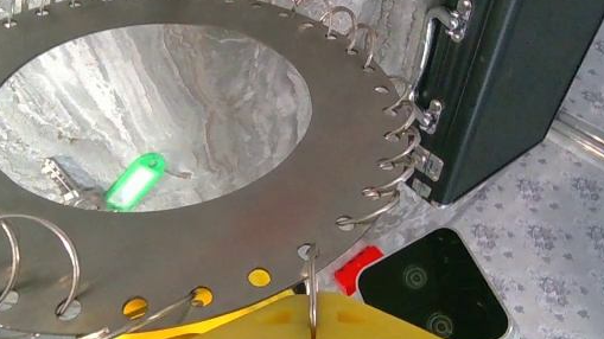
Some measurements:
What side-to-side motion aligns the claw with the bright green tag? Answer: Left by 11.0 cm
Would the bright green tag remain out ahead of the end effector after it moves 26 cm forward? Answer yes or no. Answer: No
